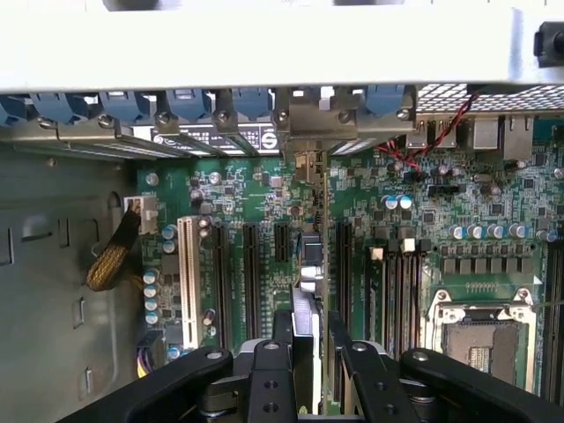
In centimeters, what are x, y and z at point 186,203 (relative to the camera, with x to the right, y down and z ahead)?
(-6.3, -0.8, 23.1)

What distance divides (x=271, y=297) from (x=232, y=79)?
181mm

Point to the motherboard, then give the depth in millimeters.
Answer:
[238, 189], 229 millimeters

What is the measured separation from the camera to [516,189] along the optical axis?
22.8cm

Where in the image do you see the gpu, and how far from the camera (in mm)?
[313,264], 145 mm

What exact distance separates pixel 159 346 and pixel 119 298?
0.043 meters

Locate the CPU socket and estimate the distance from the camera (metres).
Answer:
[480, 339], 0.235 metres

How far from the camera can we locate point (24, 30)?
2.93 inches

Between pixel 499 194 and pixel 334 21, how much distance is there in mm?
204

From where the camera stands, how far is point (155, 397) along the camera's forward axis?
81 mm

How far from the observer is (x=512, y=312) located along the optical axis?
23.0 cm

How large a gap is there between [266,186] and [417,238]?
0.348 feet

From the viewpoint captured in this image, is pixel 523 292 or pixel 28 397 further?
pixel 523 292

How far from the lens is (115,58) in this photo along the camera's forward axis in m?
0.075

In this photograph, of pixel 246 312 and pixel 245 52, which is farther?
pixel 246 312

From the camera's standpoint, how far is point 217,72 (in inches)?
2.97

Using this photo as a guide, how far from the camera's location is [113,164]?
21.1 cm

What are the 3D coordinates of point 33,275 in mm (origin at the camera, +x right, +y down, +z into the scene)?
(-105, 25, 144)

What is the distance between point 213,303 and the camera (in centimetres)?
23.5
